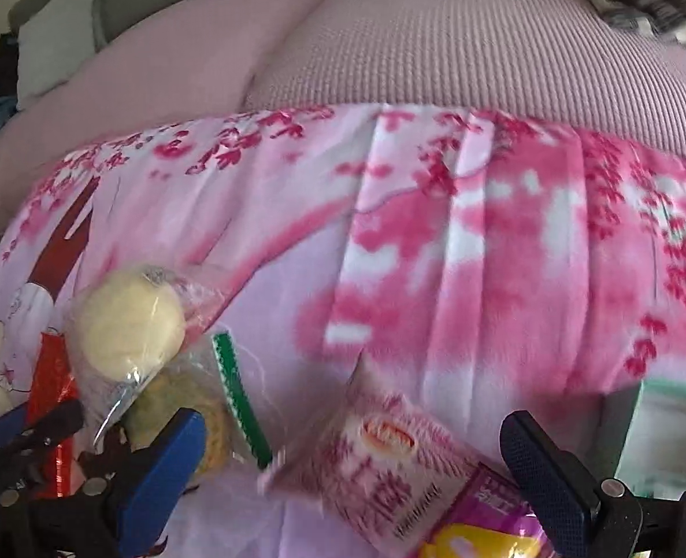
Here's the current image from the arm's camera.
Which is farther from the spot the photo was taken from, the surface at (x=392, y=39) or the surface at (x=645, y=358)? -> The surface at (x=392, y=39).
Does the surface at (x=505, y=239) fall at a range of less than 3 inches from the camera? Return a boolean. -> False
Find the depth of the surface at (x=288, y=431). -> About 5.4 inches.
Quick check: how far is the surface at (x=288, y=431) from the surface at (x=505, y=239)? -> About 5.1 inches.
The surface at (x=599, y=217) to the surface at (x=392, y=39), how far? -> About 8.7 inches.
